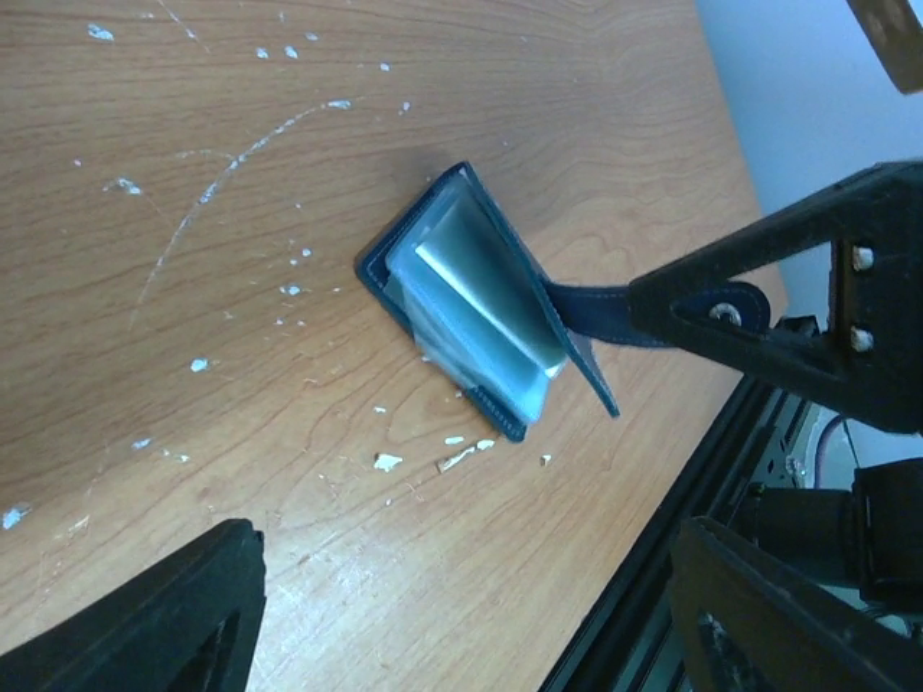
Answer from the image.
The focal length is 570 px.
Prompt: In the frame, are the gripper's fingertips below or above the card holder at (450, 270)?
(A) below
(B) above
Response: A

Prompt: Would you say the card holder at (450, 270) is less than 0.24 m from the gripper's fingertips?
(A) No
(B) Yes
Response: B

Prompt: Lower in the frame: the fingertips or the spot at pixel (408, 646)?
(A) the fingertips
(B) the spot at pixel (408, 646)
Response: B

